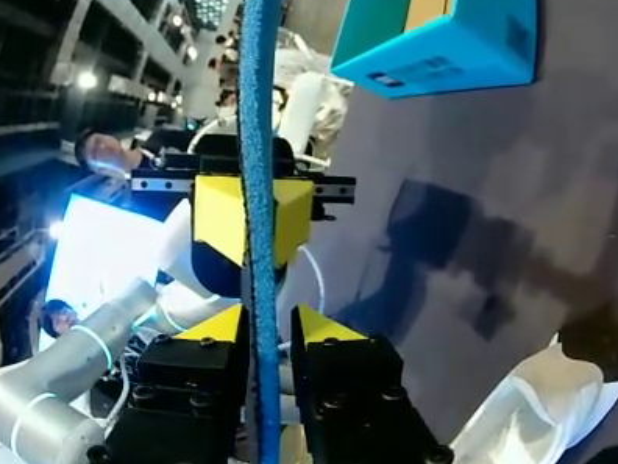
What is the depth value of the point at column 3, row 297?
393cm
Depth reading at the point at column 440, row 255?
41cm
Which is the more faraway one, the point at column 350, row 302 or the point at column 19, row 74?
the point at column 19, row 74
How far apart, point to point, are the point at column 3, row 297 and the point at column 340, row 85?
641cm
